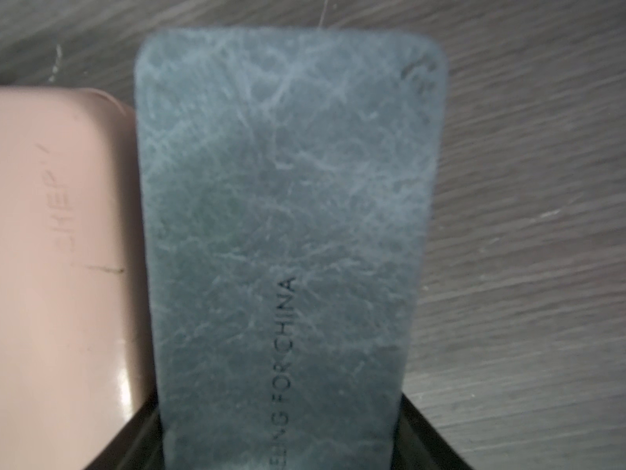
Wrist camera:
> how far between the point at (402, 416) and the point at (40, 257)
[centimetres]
10.4
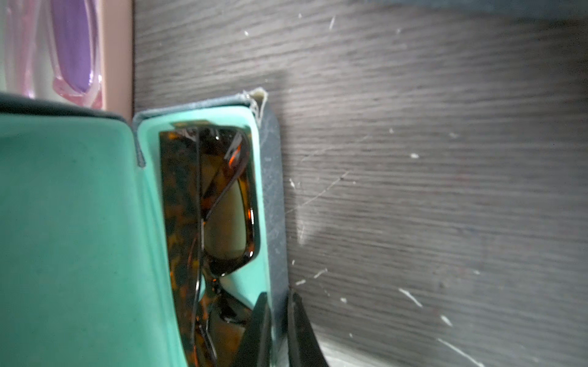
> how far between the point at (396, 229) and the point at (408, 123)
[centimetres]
3.5
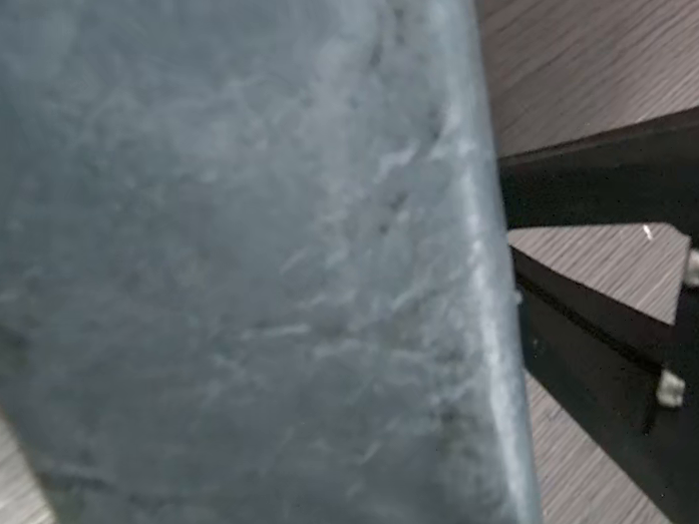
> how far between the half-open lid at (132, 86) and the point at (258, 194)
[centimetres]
1.4
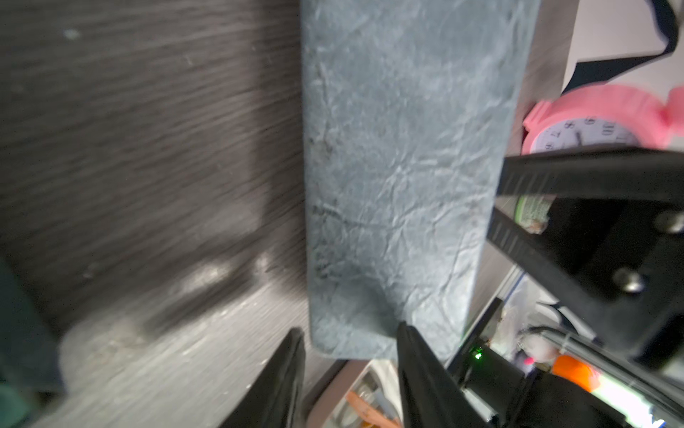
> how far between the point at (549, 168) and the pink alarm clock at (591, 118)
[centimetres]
22.2
